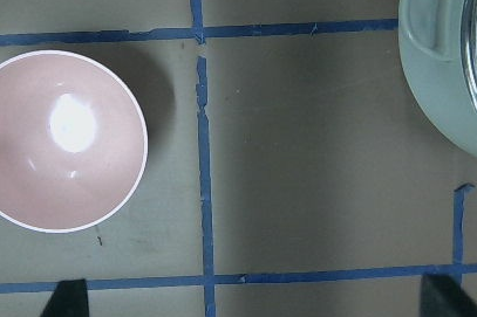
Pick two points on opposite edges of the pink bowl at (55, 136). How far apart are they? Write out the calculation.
Actual span ≈ 14.9 cm
Opposite edges: (53, 50), (53, 232)
Span in pixels = 232 − 50 = 182 px
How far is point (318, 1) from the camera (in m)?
0.48
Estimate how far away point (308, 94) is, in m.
0.49
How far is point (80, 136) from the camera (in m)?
0.49
